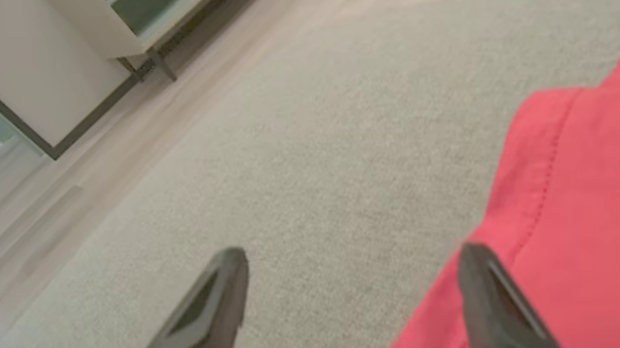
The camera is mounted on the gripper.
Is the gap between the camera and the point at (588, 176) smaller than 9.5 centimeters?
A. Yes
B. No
B

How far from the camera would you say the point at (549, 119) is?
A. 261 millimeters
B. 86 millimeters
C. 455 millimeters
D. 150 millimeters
D

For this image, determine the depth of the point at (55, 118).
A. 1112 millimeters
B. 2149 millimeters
B

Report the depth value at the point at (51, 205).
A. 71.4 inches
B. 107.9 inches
A

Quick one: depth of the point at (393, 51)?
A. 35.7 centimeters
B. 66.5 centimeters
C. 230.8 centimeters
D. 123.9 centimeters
A

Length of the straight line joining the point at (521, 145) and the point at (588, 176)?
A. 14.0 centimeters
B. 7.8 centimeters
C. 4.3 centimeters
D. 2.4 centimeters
D

